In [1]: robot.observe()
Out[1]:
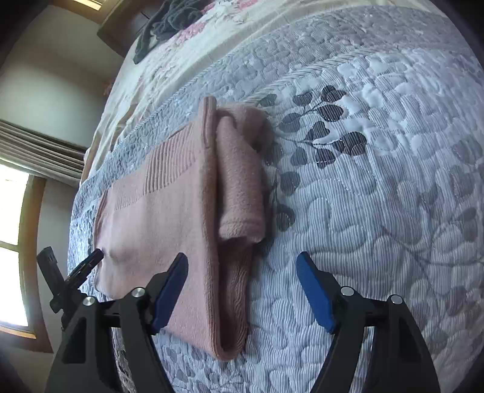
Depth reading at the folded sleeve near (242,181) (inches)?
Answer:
Depth: 5.5 in.
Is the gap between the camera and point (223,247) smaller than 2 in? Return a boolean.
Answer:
False
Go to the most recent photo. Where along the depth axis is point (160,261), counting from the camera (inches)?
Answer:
About 8.4 in.
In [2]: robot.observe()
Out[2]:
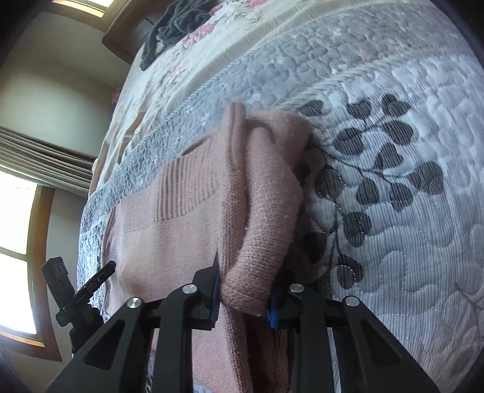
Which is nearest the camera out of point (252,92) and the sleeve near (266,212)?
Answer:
The sleeve near (266,212).
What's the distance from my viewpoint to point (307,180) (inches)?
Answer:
5.1 in.
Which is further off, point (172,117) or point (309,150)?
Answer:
Point (172,117) lies farther out.
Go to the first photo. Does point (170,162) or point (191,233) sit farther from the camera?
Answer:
The more distant is point (170,162).
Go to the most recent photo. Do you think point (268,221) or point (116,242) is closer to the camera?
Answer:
Point (268,221) is closer to the camera.
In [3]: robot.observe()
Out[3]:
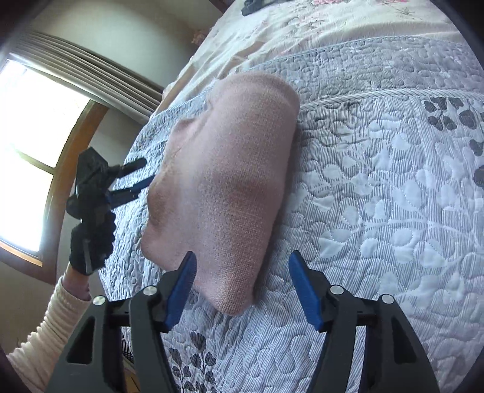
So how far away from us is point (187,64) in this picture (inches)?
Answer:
Approximately 32.2 in.
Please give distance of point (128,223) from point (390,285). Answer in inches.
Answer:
About 21.7 in.
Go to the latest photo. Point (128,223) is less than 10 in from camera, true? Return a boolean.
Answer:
False
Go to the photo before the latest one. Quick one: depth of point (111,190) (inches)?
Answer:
Maybe 17.5 in.
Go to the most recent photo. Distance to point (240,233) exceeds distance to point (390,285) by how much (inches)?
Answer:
The gap is 2.9 in.
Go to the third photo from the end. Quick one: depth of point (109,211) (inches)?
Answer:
It's roughly 14.3 in from the lens.
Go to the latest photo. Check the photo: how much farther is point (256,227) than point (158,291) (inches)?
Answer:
About 4.0 in further away.
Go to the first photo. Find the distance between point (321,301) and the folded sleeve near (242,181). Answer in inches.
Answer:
They're about 3.9 in apart.
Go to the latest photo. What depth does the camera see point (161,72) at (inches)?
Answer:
Maybe 43.5 in.
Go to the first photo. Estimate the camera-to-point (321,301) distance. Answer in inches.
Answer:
Depth: 2.9 in.
